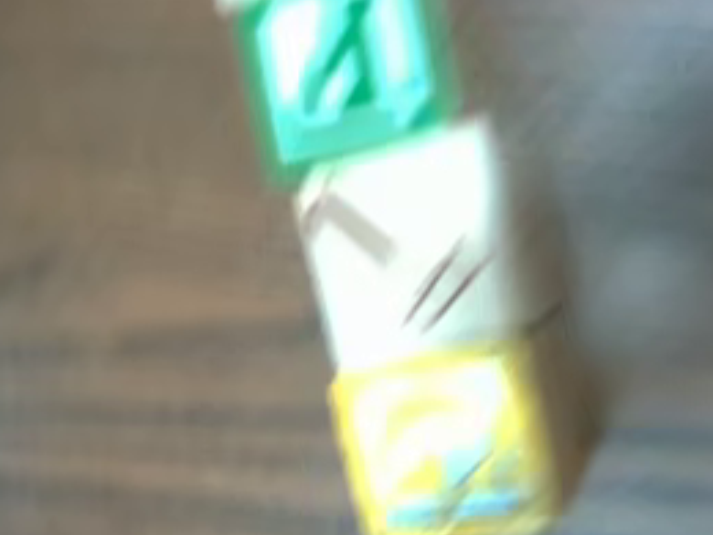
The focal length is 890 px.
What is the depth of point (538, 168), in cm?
15.0
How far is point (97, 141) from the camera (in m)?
0.191
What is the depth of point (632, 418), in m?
0.150
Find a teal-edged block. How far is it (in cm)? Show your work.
Pixel: (344, 42)
Endpoints: (249, 94), (444, 18)
Apparent span = sqrt((444 - 249)^2 + (94 - 18)^2) = 209 px
True span ≈ 3.2 cm
Distance = focal length * true span / apparent span = 890 * 3.2 / 209 = 13.6 cm
